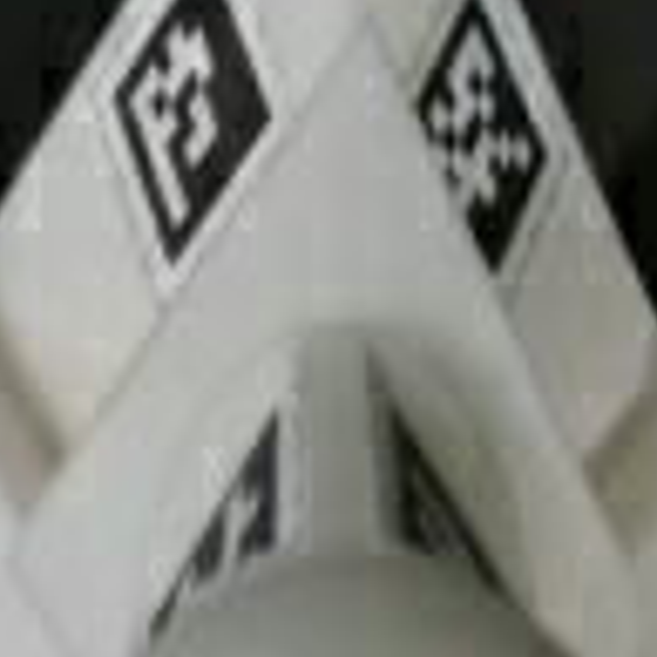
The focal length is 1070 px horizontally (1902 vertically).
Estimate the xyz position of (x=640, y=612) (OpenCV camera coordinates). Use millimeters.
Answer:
(39, 20, 136)

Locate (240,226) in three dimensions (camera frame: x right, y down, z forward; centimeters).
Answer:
(-1.0, -0.7, 12.6)

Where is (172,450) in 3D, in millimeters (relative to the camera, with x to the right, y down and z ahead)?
(-19, 8, 129)

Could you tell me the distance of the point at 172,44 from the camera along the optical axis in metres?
0.165

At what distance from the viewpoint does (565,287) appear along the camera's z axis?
17.7 cm

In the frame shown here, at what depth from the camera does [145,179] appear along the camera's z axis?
0.165 m

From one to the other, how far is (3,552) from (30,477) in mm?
12

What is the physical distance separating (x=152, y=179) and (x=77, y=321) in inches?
0.76

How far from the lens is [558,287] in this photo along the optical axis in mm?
177

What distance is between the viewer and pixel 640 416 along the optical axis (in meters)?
0.186

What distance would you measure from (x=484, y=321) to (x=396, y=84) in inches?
0.72

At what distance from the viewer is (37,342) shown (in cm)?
17.3

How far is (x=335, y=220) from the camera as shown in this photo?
0.126 meters

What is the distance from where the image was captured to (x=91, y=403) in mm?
173

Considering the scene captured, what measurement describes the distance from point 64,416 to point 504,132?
0.076 m

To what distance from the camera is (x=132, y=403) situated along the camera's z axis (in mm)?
128
